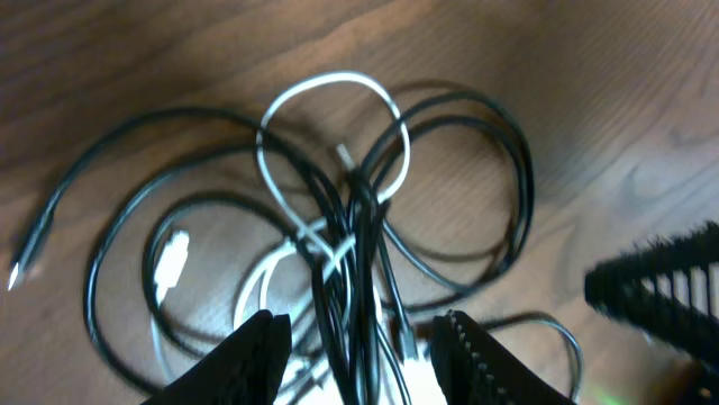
end effector to the white plug seen at x=173, y=257 axial	7.6 cm
lateral move to align with the white plug seen at x=173, y=257	Left 9.1 cm
